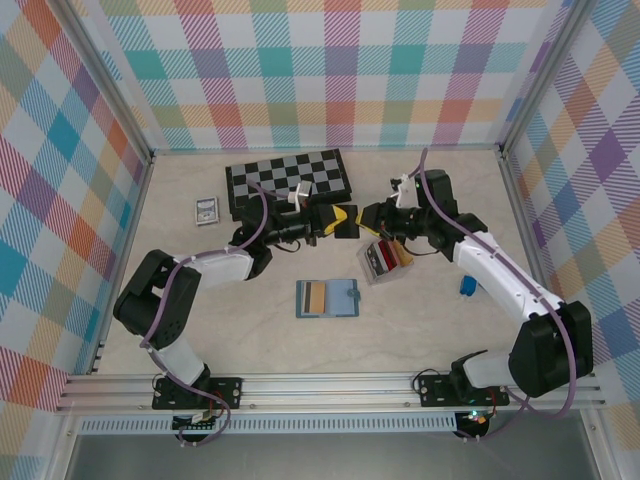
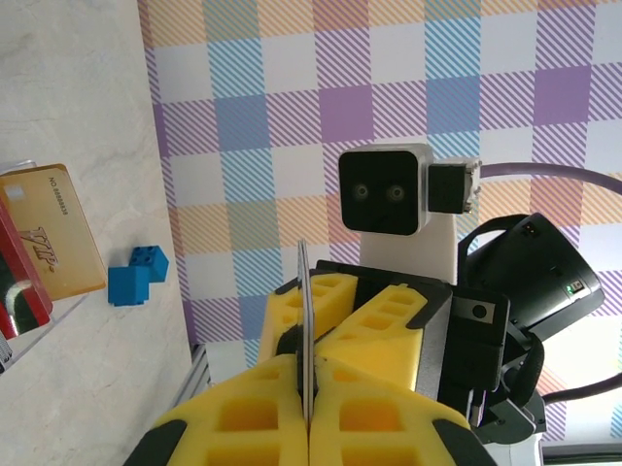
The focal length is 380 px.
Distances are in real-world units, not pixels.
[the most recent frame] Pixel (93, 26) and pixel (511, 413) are 0.539 m apart.
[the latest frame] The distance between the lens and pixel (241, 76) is 0.630 m.
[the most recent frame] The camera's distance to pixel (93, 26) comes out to 0.423 m.
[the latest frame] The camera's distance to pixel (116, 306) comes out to 0.418 m.
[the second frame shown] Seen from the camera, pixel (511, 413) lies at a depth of 0.244 m.
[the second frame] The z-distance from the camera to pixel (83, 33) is 0.403 m.
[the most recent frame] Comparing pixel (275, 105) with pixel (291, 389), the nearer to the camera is pixel (291, 389).
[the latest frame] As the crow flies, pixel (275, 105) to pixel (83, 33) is 0.302 m.
